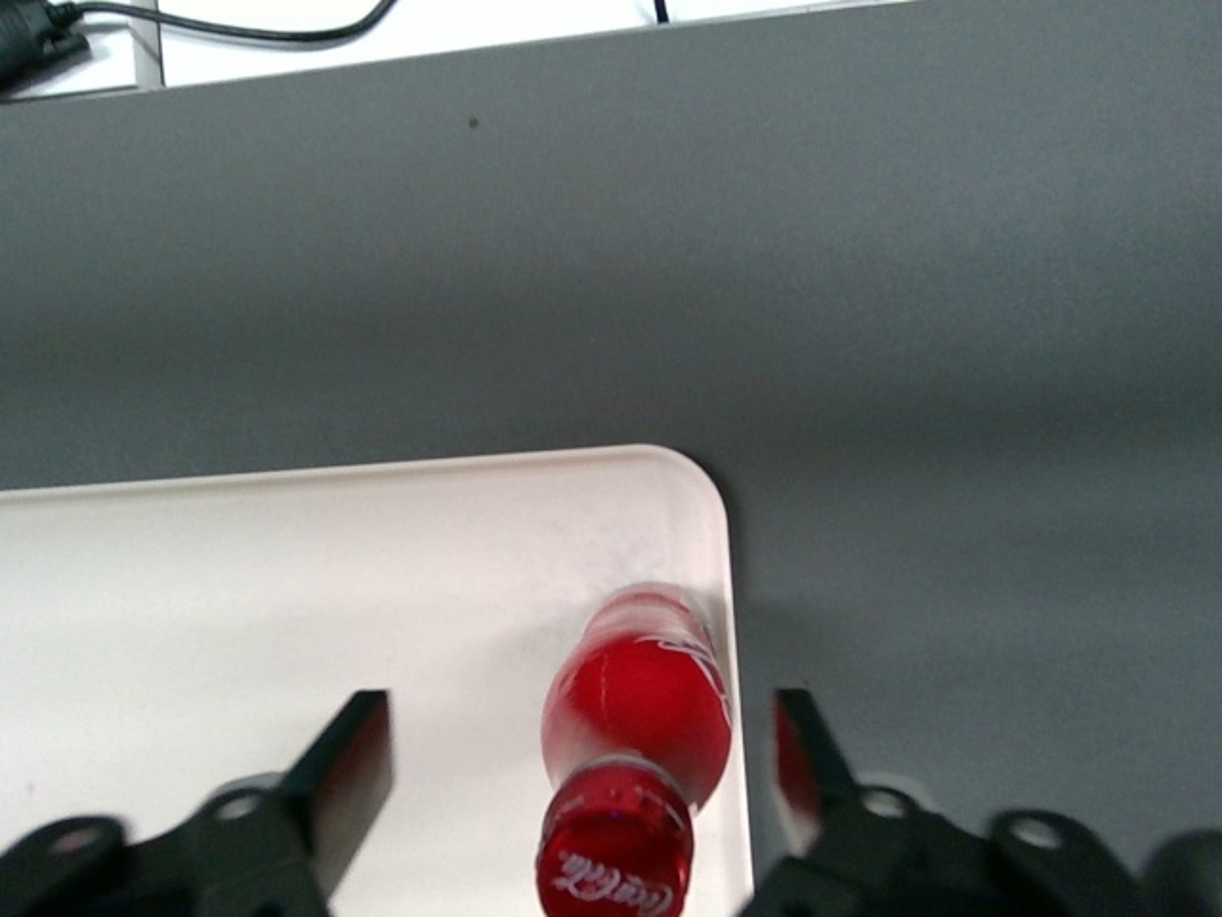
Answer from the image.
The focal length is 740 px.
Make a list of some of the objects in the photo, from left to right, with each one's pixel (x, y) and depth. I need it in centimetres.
white tray: [163, 644], 30.5 cm
red Coca-Cola bottle: [636, 721], 17.5 cm

